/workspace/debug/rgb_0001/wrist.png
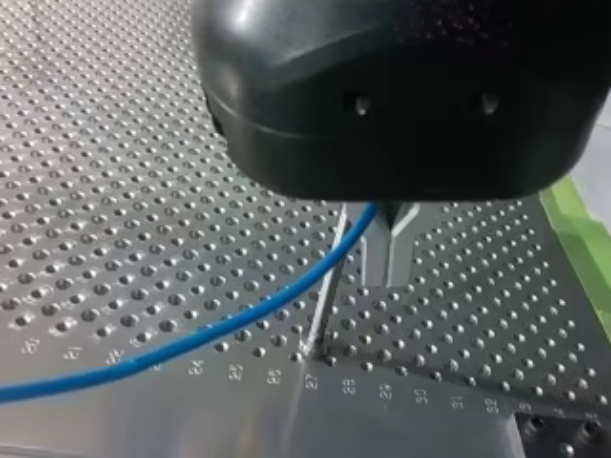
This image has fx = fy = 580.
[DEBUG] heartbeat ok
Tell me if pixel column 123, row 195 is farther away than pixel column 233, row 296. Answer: Yes.
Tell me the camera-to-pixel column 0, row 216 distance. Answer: 0.364m.
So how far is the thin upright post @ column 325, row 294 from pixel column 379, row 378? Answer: 0.058m.
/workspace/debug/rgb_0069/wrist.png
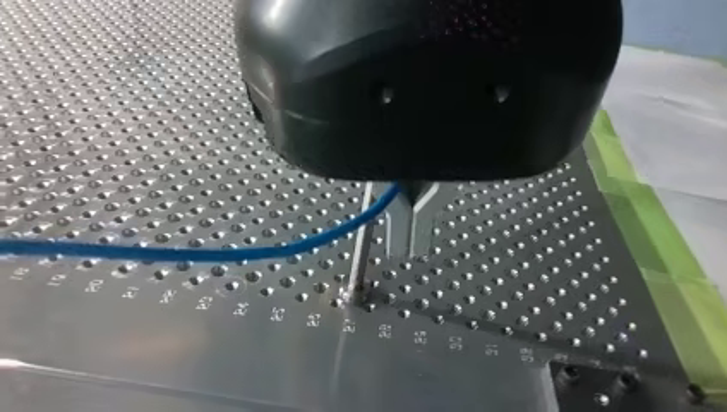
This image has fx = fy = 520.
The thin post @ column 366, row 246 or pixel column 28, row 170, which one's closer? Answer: The thin post @ column 366, row 246.
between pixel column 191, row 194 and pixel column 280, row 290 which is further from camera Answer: Pixel column 191, row 194.
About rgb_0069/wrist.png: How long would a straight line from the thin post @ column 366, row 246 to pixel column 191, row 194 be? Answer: 0.143m.
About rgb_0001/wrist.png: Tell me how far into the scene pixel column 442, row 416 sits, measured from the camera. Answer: 0.298m.
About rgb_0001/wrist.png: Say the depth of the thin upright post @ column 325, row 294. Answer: 0.297m.
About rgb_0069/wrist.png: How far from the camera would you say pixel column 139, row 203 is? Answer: 0.341m.
